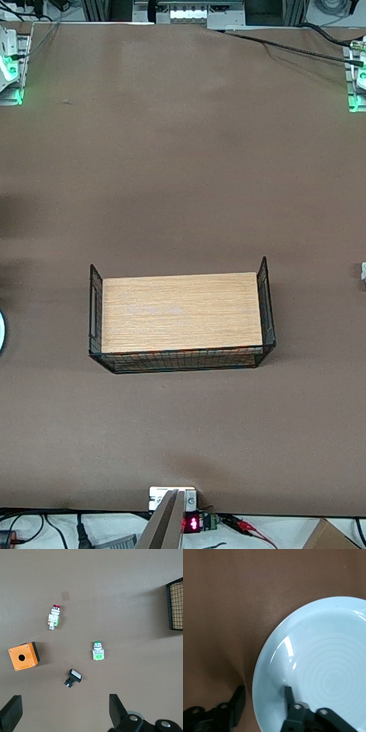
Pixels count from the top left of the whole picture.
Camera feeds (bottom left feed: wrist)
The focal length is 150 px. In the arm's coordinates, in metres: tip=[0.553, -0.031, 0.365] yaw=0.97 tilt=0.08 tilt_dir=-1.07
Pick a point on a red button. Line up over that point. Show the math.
Red button: at (54, 617)
Spot straight below the gripper: (76, 643)
Gap right in the picture ≈ -0.070 m
Gap up in the picture ≈ 0.091 m
Picture right, in the arm's axes = (cos(yaw), sin(yaw)) = (cos(0.97), sin(0.97)) = (0.565, 0.825)
Picture up, in the arm's axes = (-sin(yaw), cos(yaw)) = (-0.825, 0.565)
Move = gap right · picture right + gap up · picture up = -0.070 · (0.565, 0.825) + 0.091 · (-0.825, 0.565) = (-0.115, -0.006) m
New position = tip + move = (0.553, -0.031) + (-0.115, -0.006) = (0.438, -0.037) m
Distance to move = √((-0.115)² + (-0.006)²) = 0.115 m
Lined up before the move (within 0.02 m)? 0.115 ≥ 0.02, so no
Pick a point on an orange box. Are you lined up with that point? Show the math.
Orange box: at (24, 656)
Spot straight below the gripper: (76, 643)
Gap right in the picture ≈ -0.170 m
Gap up in the picture ≈ -0.031 m
Picture right, in the arm's axes = (cos(yaw), sin(yaw)) = (cos(0.97), sin(0.97)) = (0.565, 0.825)
Picture up, in the arm's axes = (-sin(yaw), cos(yaw)) = (-0.825, 0.565)
Move = gap right · picture right + gap up · picture up = -0.170 · (0.565, 0.825) + (-0.031) · (-0.825, 0.565) = (-0.070, -0.158) m
New position = tip + move = (0.553, -0.031) + (-0.070, -0.158) = (0.483, -0.189) m
Distance to move = √((-0.070)² + (-0.158)²) = 0.173 m
Lined up (within 0.02 m)? 0.173 ≥ 0.02, so no
